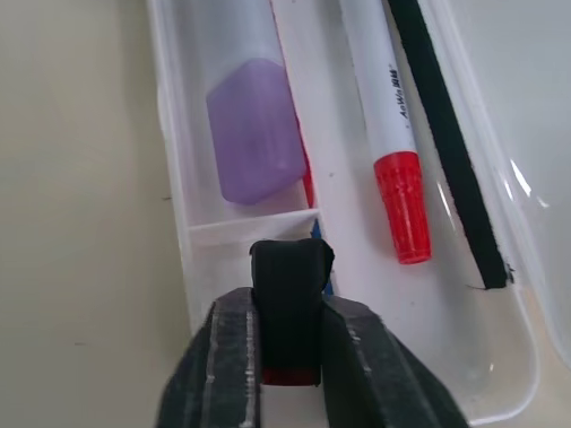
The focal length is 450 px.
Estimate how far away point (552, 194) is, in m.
0.123
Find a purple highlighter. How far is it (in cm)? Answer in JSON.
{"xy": [253, 133], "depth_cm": 12.2}
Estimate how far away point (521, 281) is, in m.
0.124
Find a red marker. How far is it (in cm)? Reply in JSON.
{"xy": [380, 111], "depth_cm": 13.5}
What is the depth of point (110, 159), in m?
0.138
